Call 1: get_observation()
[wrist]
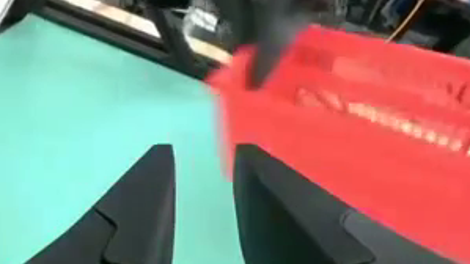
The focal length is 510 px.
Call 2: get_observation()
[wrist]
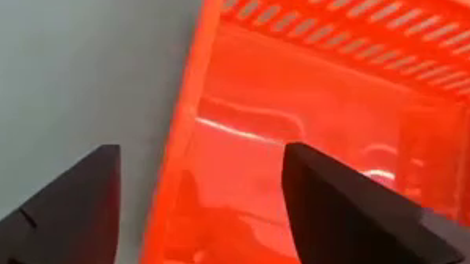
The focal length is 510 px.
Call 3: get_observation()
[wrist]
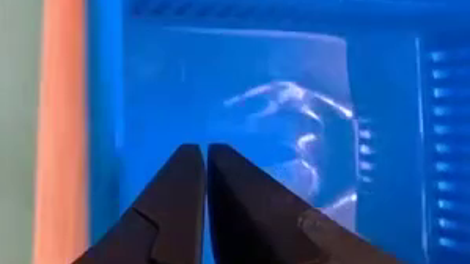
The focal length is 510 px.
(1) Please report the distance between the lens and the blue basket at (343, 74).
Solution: Estimated at 18.7 centimetres.
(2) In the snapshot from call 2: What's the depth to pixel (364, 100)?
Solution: Estimated at 19.3 centimetres.
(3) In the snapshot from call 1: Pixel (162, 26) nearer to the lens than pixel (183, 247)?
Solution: No
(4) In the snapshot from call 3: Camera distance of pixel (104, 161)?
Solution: I'd say 9.8 centimetres.
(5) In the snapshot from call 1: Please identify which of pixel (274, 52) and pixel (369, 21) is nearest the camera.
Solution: The nearer one is pixel (274, 52).
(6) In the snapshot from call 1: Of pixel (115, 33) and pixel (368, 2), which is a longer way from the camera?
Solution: Pixel (368, 2) sits farther back.
